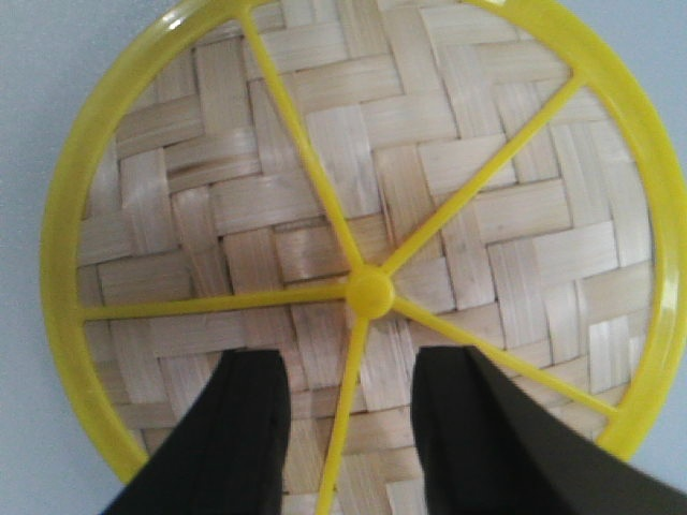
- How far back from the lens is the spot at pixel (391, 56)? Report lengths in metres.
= 0.167
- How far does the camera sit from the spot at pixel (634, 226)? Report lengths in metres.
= 0.175
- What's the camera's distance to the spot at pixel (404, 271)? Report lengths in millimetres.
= 160
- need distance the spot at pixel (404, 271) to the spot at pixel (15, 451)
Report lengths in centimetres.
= 16.5
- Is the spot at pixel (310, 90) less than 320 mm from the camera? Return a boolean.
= True
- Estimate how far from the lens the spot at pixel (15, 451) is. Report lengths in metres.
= 0.202
